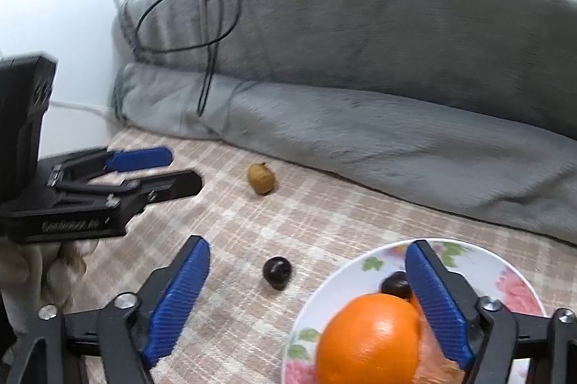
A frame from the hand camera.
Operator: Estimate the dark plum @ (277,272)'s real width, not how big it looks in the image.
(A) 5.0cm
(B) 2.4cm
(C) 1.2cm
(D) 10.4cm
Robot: (B)
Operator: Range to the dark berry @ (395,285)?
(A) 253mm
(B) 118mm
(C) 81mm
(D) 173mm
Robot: (D)
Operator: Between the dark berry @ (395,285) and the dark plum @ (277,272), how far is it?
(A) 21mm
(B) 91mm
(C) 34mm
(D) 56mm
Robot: (B)
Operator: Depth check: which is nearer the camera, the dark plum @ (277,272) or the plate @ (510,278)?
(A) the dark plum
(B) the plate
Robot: (B)
